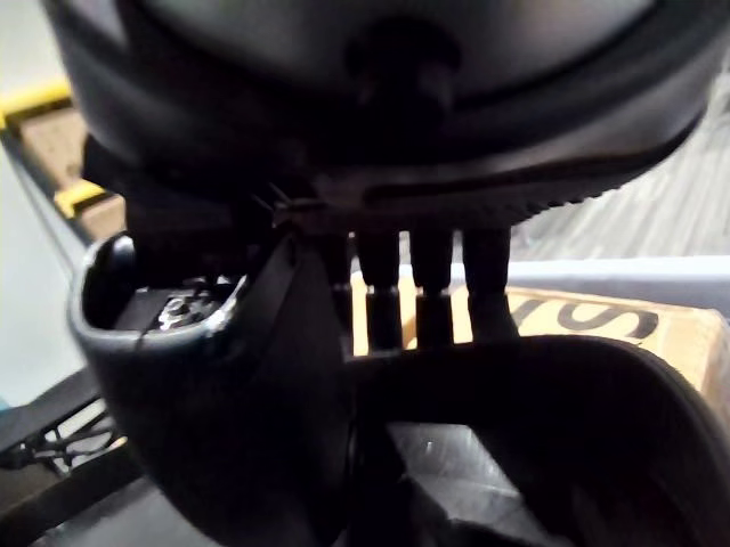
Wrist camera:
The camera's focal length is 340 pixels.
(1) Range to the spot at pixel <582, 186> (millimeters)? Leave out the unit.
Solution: 70
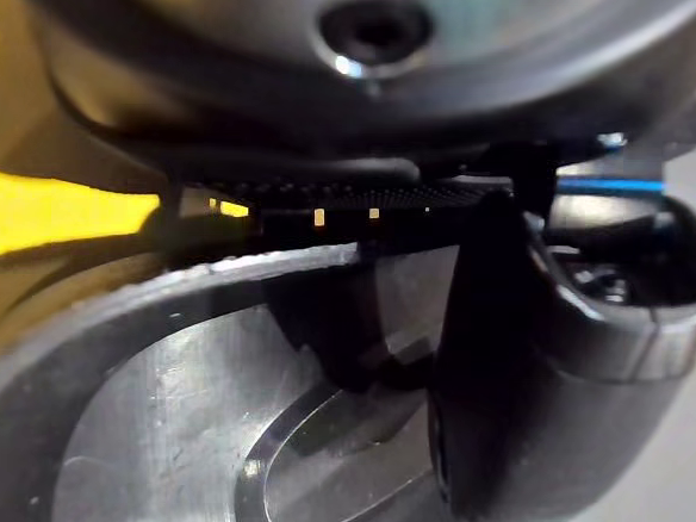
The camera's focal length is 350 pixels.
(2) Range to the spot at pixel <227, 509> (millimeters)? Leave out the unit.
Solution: 93
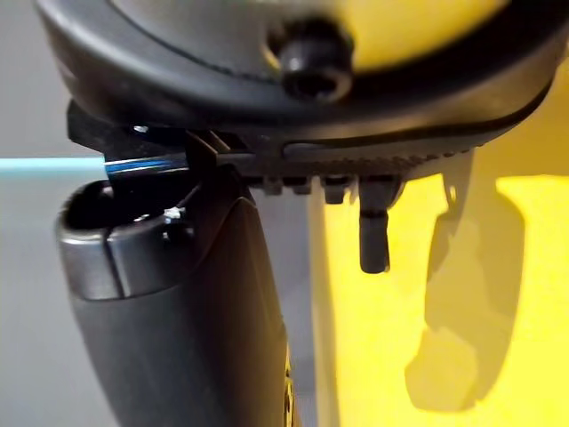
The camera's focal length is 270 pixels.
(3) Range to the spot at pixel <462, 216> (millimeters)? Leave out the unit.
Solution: 115
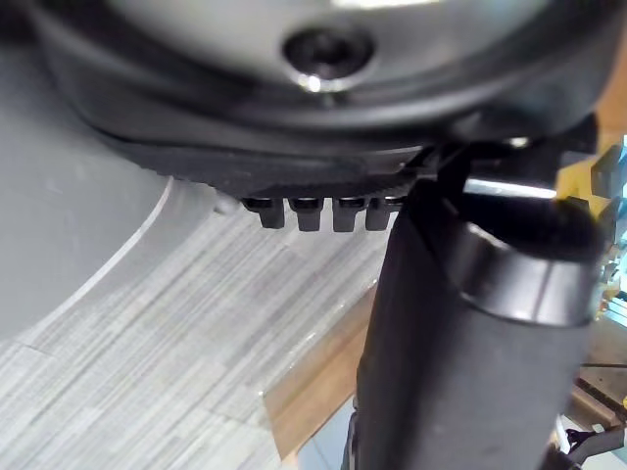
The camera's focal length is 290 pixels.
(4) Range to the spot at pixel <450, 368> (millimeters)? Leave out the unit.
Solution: 46
